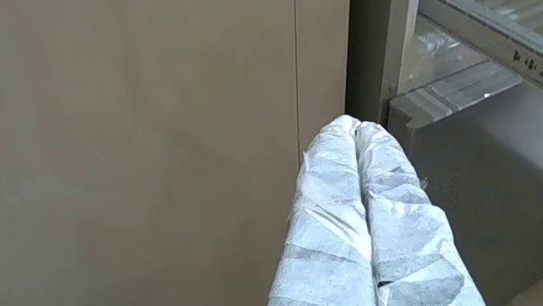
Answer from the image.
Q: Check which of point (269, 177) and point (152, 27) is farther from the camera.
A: Point (269, 177).
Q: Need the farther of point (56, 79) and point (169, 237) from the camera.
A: Point (169, 237).
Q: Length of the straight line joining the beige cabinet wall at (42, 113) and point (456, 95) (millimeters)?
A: 457 mm.
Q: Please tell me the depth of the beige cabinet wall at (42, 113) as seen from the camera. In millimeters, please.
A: 443 mm.
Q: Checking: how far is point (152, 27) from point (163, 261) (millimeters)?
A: 306 mm.
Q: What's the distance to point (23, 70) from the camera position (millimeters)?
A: 414 mm.
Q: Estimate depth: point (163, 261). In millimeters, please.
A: 636 mm.
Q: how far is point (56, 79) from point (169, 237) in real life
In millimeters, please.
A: 250 mm.
